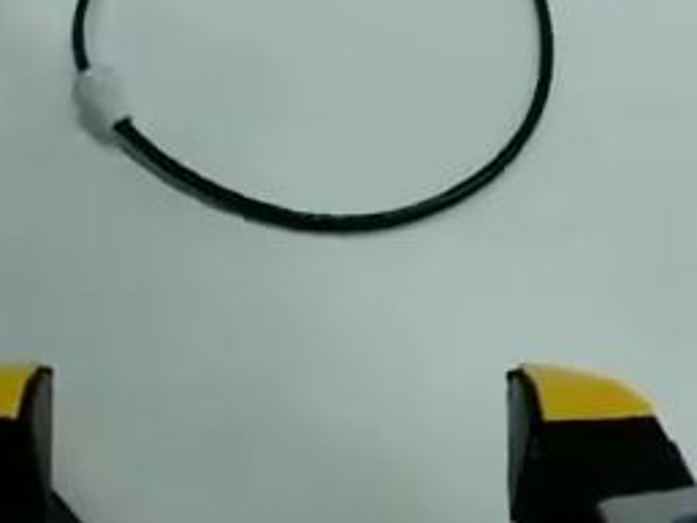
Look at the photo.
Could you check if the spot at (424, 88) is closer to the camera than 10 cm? Nope.
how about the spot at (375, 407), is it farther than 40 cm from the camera Nope.
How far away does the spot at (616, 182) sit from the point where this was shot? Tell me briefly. Depth: 23.3 cm.
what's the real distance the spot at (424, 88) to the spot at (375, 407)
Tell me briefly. I'd say 14.2 cm.
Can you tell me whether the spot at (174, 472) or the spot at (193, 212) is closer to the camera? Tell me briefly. That's the spot at (174, 472).
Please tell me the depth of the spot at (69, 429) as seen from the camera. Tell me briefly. 18.8 cm, roughly.
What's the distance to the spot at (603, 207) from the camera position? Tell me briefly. It's about 22.8 cm away.
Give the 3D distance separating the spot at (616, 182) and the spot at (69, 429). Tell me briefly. They're about 24.3 cm apart.
